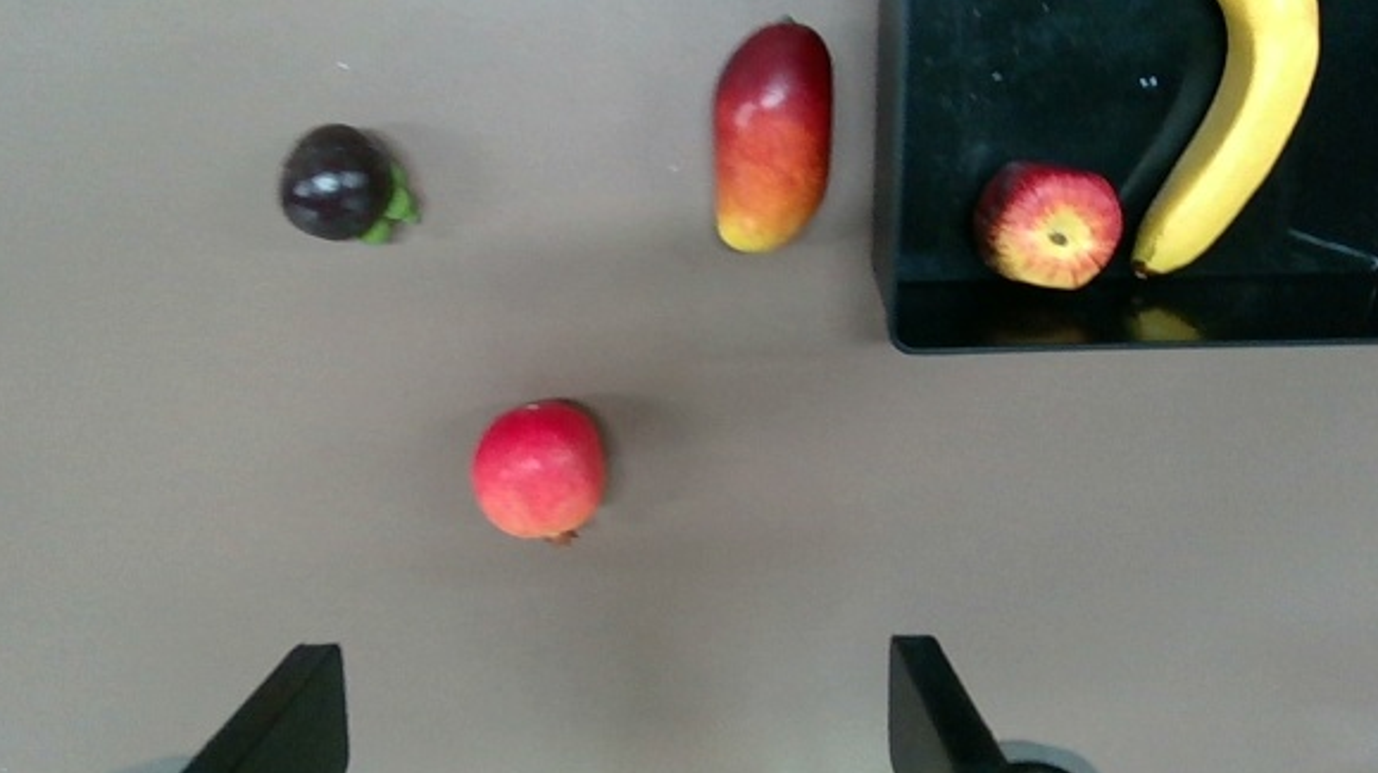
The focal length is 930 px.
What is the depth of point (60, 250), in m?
0.548
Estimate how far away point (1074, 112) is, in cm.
51.7
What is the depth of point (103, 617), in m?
0.626
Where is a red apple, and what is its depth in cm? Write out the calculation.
Position in the image: (1045, 217)
Edges: (977, 214), (1120, 237)
Size in the image = √((1120 − 977)² + (237 − 214)²) = 145 px
True size ≈ 7.3 cm
Distance = focal length × true size / size in the image = 930 × 7.3 / 145 = 46.8 cm
